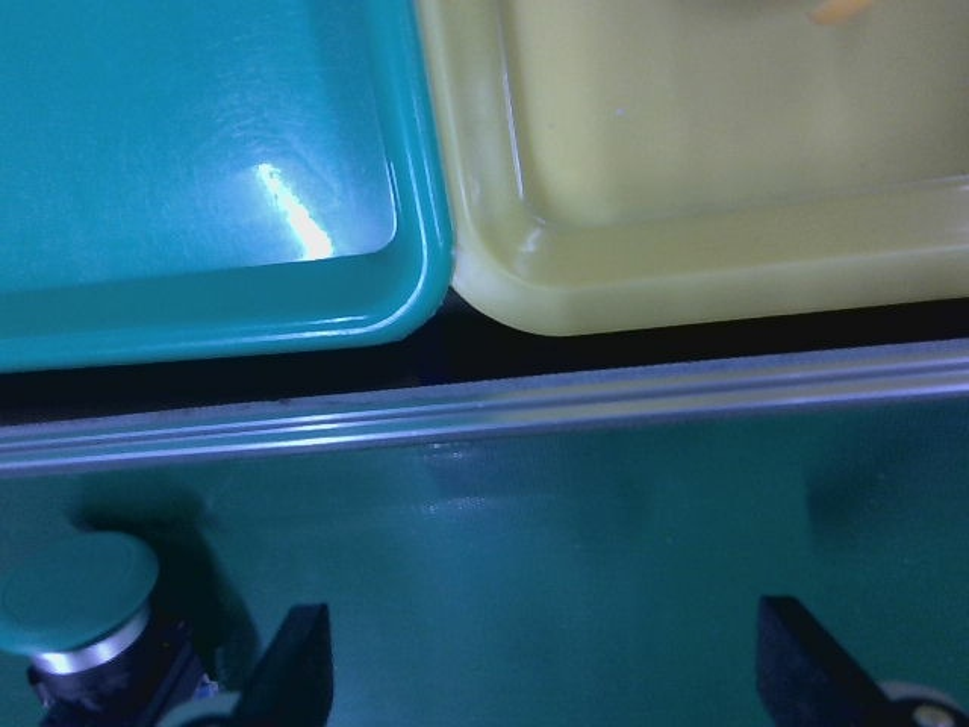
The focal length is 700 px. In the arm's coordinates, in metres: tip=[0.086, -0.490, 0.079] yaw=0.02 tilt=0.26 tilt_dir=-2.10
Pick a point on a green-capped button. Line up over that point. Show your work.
Green-capped button: pixel (85, 583)
Going straight down, the gripper lands at: (544, 569)
Gap right in the image: about -0.129 m
Gap up in the image: about -0.014 m
Image right, in the arm's axes = (cos(yaw), sin(yaw)) = (cos(0.02), sin(0.02)) = (1.000, 0.020)
Image up, in the arm's axes = (-sin(yaw), cos(yaw)) = (-0.020, 1.000)
Move = gap right * image right + gap up * image up = -0.129 * (1.000, 0.020) + (-0.014) * (-0.020, 1.000) = (-0.129, -0.017) m
New position = tip + move = (0.086, -0.490) + (-0.129, -0.017) = (-0.043, -0.507) m
Length of the move = sqrt((-0.129)^2 + (-0.017)^2) = 0.130 m
Lined up already (within 0.02 m)? 0.130 >= 0.02, so no
